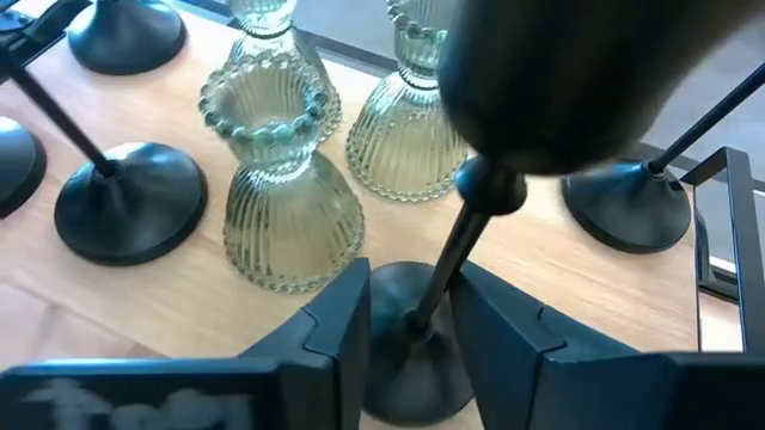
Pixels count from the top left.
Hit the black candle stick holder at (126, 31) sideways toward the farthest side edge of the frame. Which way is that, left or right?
Right.

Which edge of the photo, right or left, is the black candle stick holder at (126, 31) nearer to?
Left.

